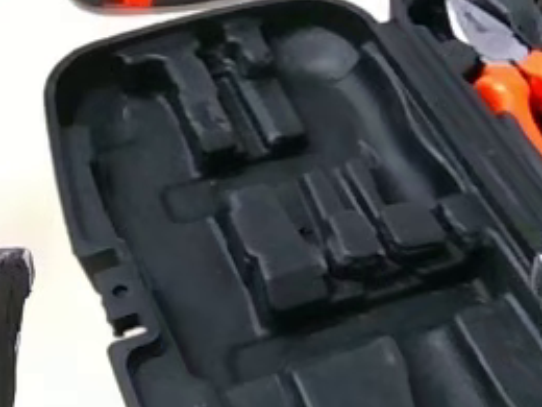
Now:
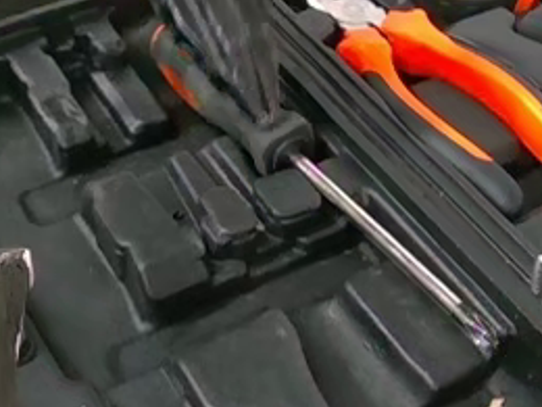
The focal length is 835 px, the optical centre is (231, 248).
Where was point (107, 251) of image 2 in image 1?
[236, 256]
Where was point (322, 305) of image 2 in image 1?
[430, 334]
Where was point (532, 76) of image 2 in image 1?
out of view
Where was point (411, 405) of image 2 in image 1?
out of view
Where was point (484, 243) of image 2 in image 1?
out of view
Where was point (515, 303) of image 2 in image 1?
out of view
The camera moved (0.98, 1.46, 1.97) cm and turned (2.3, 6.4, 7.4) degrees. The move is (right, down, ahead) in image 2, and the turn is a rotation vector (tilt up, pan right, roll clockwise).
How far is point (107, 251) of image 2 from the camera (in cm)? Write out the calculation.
Match in image 1: (236, 256)
Lens distortion: small
Corrected for the turn = (236, 256) rotated by (-2.3, -6.4, -7.4) degrees = (146, 295)
Disparity in y = 295 - 251 = 44 px
Pixels from centre = 295 - 248 = 47 px
Depth = (focal length · move down - pixels from centre · move ahead) / disparity = (835 · 1.46 - 47 · 1.97) / 44 = (1219.1 - 92.59) / 44 = 1126.51 / 44 = 25.6 cm
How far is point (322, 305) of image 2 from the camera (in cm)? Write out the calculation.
Match in image 1: (430, 334)
Lens distortion: small
Corrected for the turn = (430, 334) rotated by (-2.3, -6.4, -7.4) degrees = (346, 346)
Disparity in y = 346 - 305 = 41 px
Pixels from centre = 346 - 248 = 98 px
Depth = (focal length · move down - pixels from centre · move ahead) / disparity = (835 · 1.46 - 98 · 1.97) / 41 = (1219.1 - 193.06) / 41 = 1026.04 / 41 = 25.0 cm
